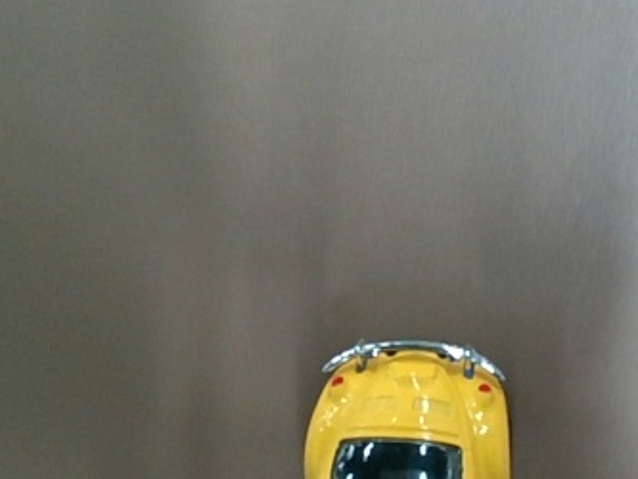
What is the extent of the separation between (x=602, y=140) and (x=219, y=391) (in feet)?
0.357

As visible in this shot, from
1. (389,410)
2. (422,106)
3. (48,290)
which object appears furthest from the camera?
(48,290)

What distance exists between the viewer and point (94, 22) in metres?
0.198

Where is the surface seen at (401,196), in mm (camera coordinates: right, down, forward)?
(19, -10, 174)

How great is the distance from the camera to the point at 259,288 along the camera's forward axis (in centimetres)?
18.4

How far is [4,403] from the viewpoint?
0.670ft

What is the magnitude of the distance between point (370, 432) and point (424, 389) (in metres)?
0.014

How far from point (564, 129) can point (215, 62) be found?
0.275ft

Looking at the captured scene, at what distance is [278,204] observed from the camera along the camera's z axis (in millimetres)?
183

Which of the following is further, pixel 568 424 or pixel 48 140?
pixel 48 140

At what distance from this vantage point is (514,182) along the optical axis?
0.167 m

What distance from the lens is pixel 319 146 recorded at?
180 mm

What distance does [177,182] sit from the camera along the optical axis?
0.191m

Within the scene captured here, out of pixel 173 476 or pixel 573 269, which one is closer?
pixel 573 269

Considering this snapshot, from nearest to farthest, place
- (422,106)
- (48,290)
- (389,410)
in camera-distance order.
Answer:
(389,410) → (422,106) → (48,290)

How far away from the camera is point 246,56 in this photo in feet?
0.611

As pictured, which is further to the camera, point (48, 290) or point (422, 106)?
point (48, 290)

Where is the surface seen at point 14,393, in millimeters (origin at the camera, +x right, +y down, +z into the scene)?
(-78, 41, 203)

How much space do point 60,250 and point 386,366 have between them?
0.094 m

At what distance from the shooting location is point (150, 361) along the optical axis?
19.2cm

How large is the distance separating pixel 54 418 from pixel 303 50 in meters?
0.112

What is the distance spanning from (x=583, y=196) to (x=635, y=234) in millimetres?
14

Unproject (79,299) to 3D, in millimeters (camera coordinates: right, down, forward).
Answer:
(-59, 16, 198)
